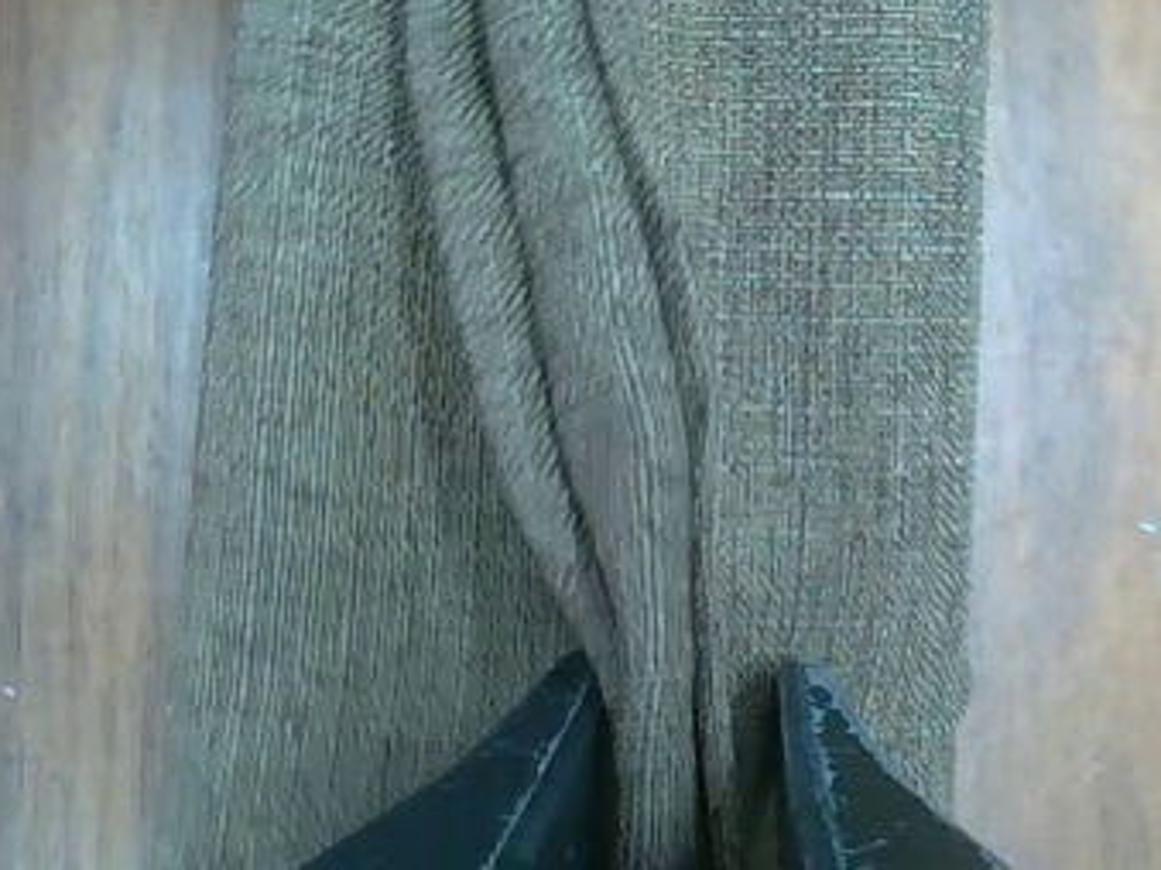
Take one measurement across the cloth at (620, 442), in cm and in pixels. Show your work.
True span ≈ 8.6 cm
Endpoints: (203, 413), (972, 468)
Span in the image = √((972 - 203)² + (468 - 413)²) = 771 px
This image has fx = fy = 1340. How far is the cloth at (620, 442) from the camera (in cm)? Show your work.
Distance from the camera = focal length · true span / span in the image = 1340 · 8.6 / 771 = 14.9 cm
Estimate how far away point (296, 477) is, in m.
0.143
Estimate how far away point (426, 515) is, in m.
0.146
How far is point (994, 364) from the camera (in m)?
0.171
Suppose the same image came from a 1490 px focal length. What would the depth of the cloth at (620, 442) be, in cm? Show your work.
Distance from the camera = focal length · true span / span in the image = 1490 · 8.6 / 771 = 16.6 cm
